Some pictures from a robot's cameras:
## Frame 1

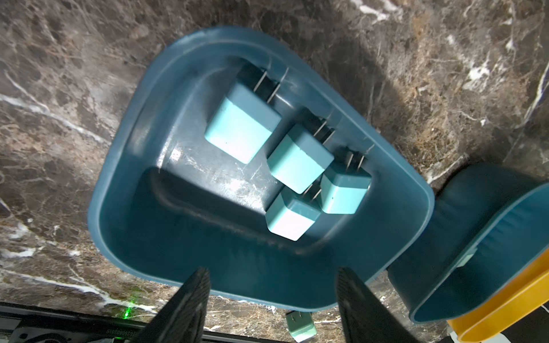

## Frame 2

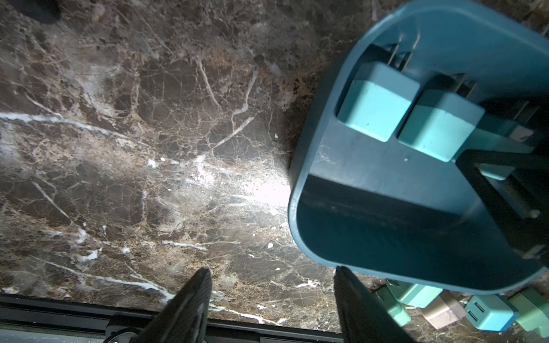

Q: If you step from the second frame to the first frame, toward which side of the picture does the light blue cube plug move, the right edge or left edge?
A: left edge
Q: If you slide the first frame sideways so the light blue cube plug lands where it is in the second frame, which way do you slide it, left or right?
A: right
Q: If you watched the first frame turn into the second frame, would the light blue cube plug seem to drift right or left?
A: right
